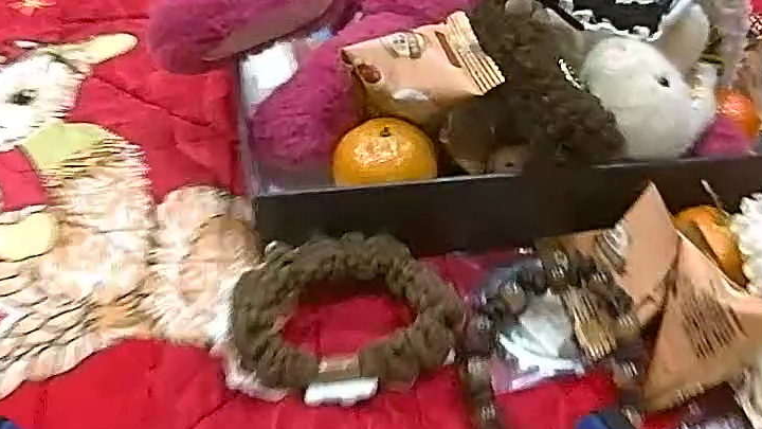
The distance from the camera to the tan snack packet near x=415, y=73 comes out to 230 mm.
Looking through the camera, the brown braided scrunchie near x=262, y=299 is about 204 mm away.
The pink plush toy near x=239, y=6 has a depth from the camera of 252 mm.
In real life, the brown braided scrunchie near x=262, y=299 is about 75 mm long.
